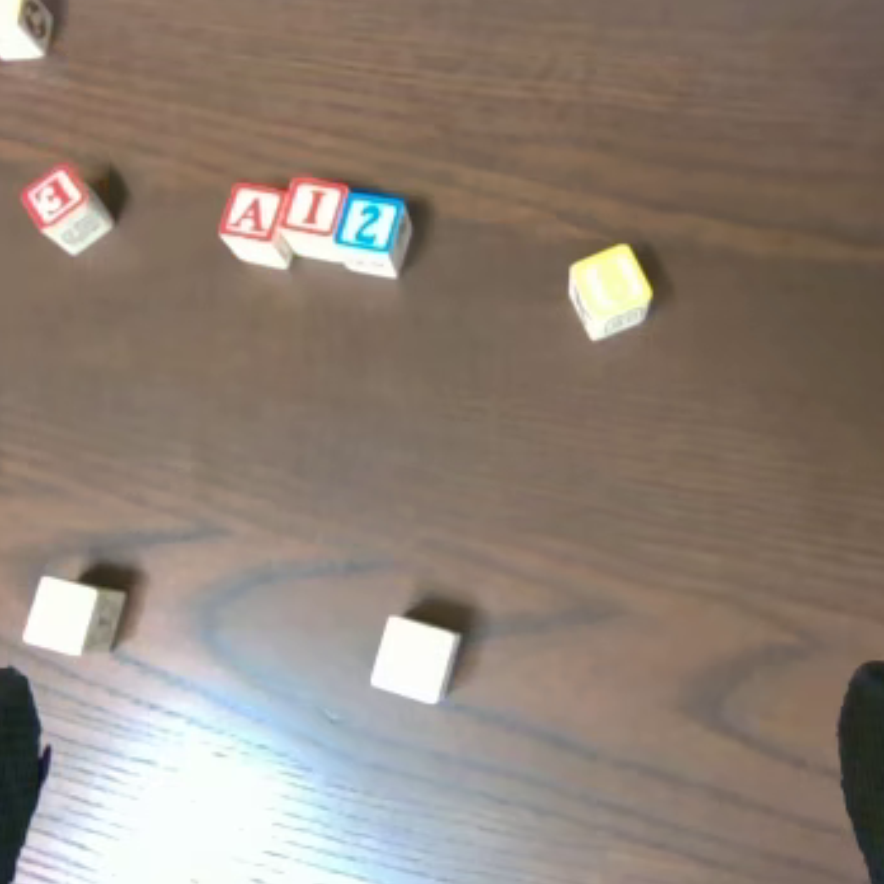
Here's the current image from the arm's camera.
After turning the printed photo 360 degrees, which side of the red-edged block seen at 64,207 is the yellowish block seen at 613,293 on, left or right?
Answer: right
If the yellowish block seen at 613,293 were pushed sideways toward the image's nearest edge, would it go left or right?
Answer: right
